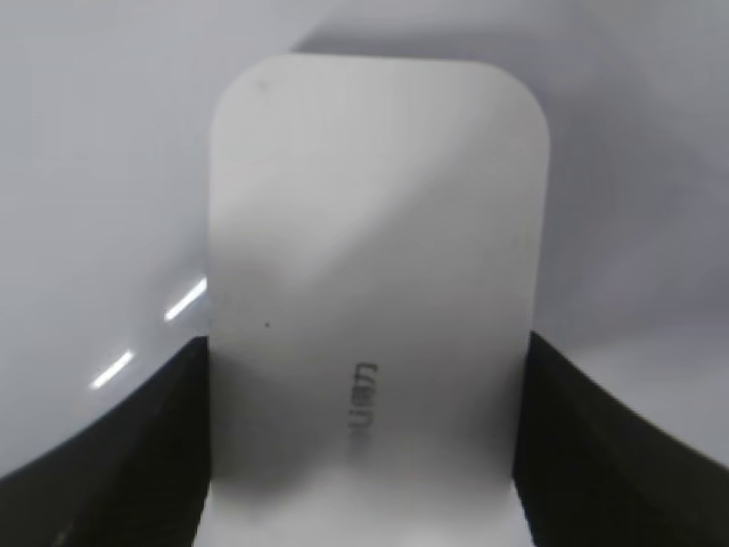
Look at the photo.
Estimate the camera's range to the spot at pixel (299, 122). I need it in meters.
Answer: around 0.098 m
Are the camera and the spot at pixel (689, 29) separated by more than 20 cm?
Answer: nope
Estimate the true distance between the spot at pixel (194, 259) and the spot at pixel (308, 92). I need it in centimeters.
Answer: around 6.8 cm
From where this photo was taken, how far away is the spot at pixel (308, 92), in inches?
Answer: around 3.8 in
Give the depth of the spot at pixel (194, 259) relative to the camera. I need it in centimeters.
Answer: around 14.7 cm
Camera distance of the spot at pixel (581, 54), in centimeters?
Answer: around 13.1 cm
